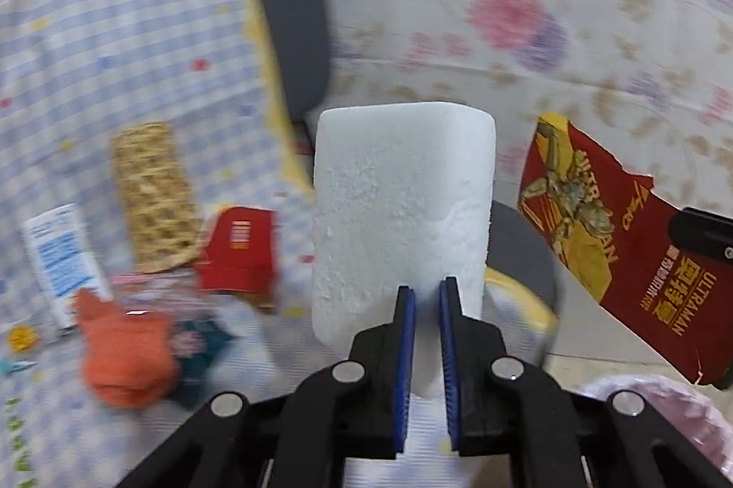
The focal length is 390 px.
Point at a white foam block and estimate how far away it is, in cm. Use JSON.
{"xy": [402, 177], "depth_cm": 13.0}
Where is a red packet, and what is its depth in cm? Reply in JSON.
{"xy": [599, 217], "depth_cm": 21.5}
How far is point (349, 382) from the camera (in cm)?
7.3
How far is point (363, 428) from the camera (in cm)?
6.5
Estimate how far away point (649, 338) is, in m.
0.185
